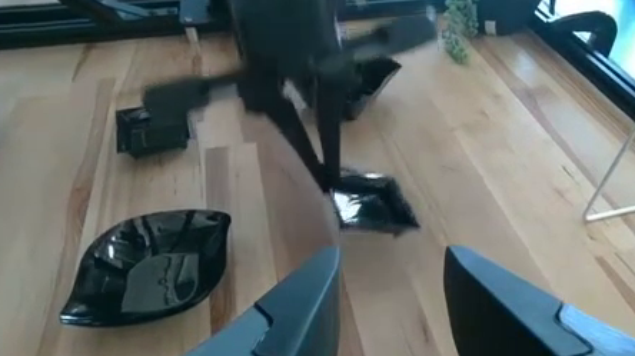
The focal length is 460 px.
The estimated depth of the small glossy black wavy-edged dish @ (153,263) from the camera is 304 mm.
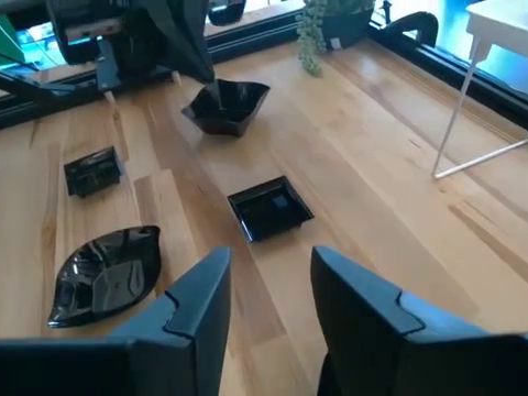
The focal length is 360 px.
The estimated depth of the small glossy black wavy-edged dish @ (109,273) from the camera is 313 mm.
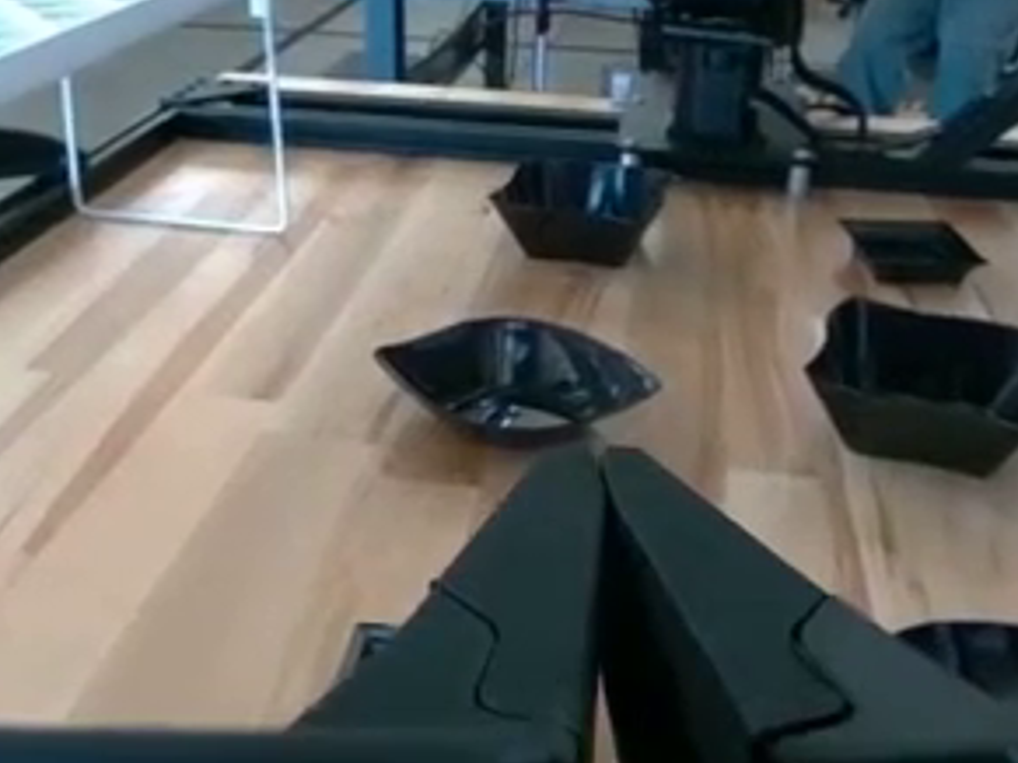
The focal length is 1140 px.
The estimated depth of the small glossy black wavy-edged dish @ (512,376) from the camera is 467 mm.
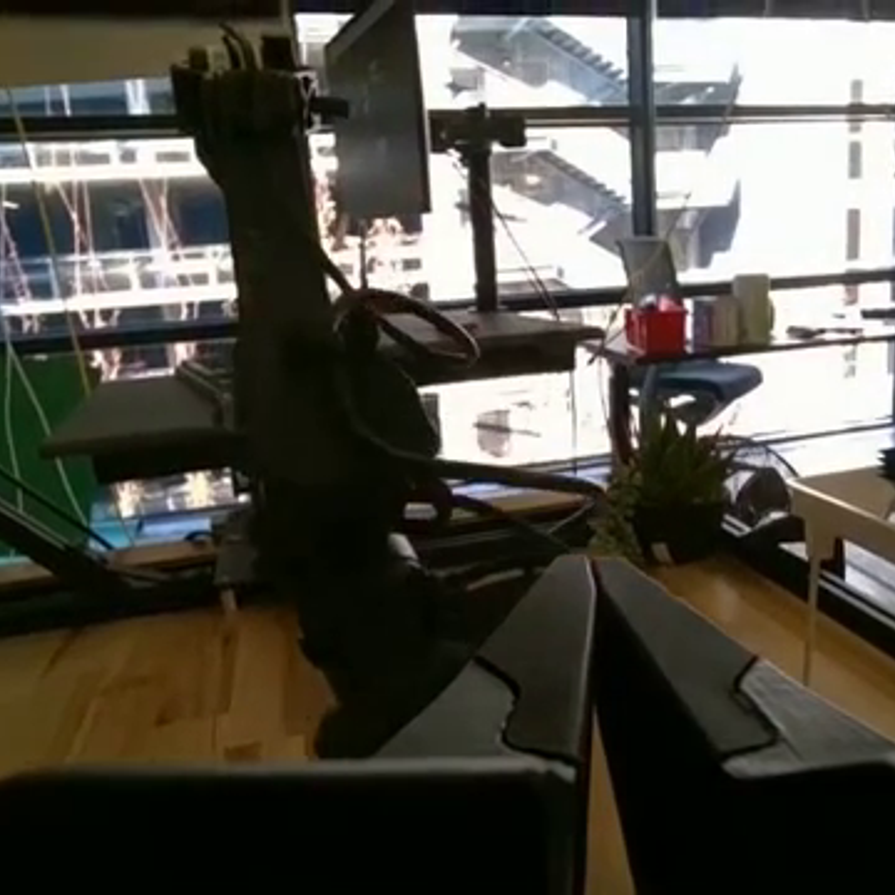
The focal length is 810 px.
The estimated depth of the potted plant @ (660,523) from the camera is 673 mm.
